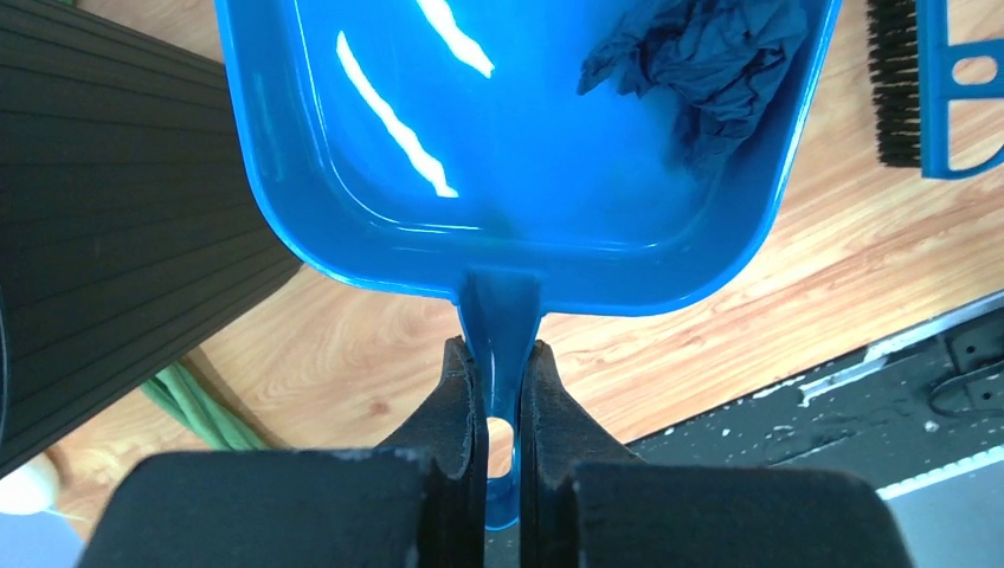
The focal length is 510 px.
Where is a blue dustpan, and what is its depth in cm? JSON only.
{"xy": [475, 188], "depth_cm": 12.9}
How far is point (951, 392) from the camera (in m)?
0.373
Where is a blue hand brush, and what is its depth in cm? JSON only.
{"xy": [914, 58], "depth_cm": 26.4}
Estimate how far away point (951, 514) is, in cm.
40.4
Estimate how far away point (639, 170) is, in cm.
12.2
